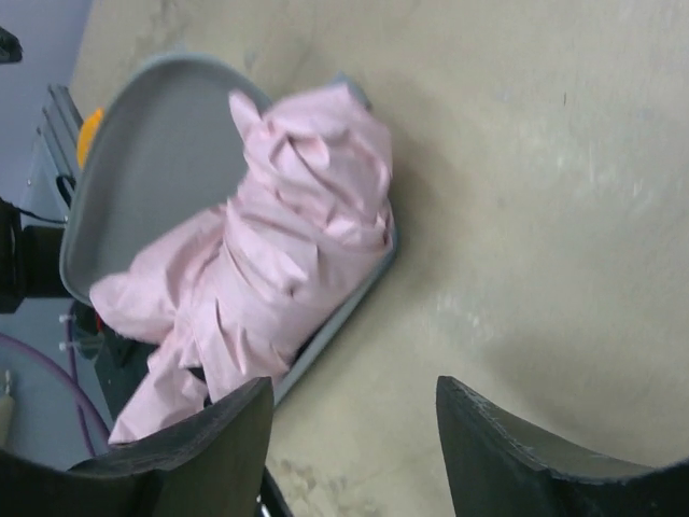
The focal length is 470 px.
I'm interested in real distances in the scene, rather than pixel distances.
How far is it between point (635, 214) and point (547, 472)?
0.12 m

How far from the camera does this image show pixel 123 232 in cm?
27.8

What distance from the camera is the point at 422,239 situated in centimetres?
21.4

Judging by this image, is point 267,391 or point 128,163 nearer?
point 267,391

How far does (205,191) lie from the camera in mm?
268

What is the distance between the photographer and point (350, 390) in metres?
0.24

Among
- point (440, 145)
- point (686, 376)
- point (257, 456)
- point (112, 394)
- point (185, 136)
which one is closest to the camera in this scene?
point (257, 456)

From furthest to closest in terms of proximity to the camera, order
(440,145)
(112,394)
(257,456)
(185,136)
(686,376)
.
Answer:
(112,394), (185,136), (440,145), (686,376), (257,456)

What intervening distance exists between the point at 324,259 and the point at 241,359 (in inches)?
2.66

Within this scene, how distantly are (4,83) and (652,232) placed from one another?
67.7cm

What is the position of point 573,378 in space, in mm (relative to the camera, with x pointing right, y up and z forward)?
(83, -44, 166)

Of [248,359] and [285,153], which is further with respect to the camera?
[248,359]

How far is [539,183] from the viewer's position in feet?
0.59

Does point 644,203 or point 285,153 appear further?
point 285,153

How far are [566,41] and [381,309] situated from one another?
0.14 metres

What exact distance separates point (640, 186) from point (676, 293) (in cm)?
3.7

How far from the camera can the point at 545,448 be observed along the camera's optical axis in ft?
0.26

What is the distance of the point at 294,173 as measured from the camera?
0.18m

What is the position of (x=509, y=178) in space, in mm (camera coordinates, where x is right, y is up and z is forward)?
(67, 32, 187)

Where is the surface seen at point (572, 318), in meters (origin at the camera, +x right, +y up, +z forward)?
(0.083, -0.022, 0.167)

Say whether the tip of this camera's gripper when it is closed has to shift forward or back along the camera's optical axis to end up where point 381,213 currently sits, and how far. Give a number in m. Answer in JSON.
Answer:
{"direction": "forward", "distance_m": 0.046}

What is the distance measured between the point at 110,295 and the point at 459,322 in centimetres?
17.7

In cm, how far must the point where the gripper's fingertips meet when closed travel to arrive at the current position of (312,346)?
8.8

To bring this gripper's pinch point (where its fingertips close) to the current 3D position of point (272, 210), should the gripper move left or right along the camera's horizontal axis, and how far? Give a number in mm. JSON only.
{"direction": "left", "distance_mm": 31}

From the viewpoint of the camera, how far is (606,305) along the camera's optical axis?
16.0 centimetres

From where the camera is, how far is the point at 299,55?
28.1 centimetres

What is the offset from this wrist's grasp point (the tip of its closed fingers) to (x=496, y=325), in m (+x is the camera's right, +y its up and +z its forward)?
(0.060, 0.011, 0.041)
